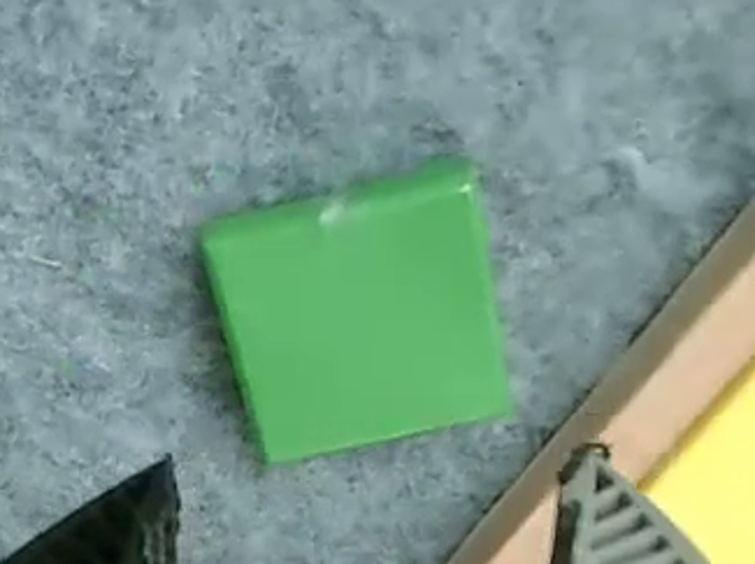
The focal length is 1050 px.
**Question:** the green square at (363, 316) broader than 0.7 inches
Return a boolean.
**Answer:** true

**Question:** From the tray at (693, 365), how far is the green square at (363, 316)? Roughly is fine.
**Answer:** around 2 inches

